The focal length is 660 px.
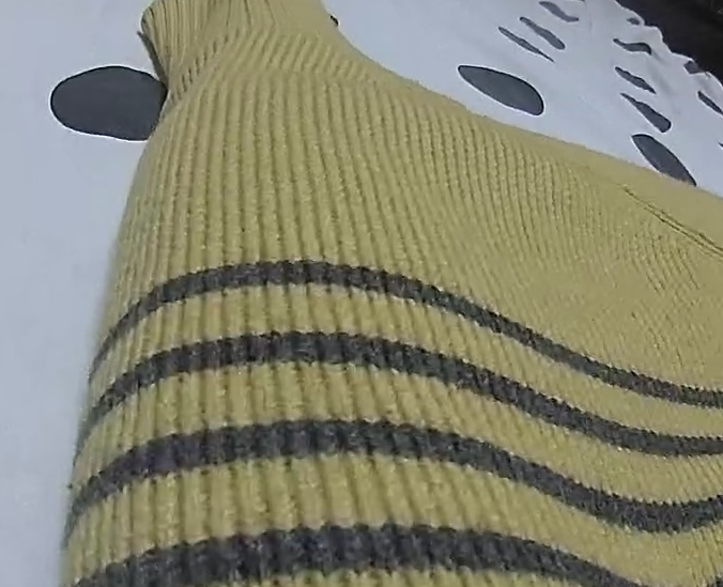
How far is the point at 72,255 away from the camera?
0.587 feet

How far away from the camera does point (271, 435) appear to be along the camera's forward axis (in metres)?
0.086

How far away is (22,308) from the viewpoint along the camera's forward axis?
15.8 centimetres

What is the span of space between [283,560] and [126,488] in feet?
0.090

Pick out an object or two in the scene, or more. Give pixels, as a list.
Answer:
- sweater [470, 491]

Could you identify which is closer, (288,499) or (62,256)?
(288,499)

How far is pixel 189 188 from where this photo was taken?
0.454ft

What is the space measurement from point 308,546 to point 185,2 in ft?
1.000

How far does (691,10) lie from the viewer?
1492mm

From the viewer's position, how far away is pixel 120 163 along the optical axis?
21.9cm

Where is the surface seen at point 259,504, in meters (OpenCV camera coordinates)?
(-0.013, 0.026, 0.078)

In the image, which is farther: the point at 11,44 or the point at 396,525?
the point at 11,44

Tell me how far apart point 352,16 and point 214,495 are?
40.5 centimetres

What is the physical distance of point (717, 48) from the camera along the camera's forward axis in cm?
141.8

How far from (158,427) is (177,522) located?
18mm

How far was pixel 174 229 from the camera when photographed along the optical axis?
0.129m

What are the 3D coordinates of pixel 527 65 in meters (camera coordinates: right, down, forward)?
(0.126, -0.187, 0.493)

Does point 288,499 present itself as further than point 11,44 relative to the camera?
No
